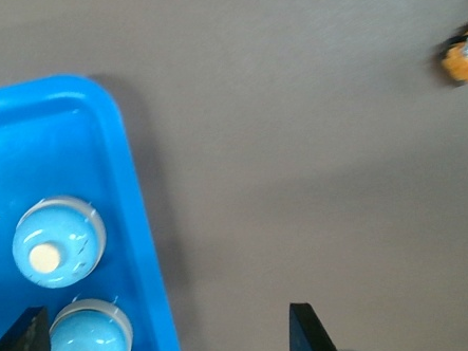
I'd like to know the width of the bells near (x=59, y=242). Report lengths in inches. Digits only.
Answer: 2.4
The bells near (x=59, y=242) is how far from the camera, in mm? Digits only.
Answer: 269
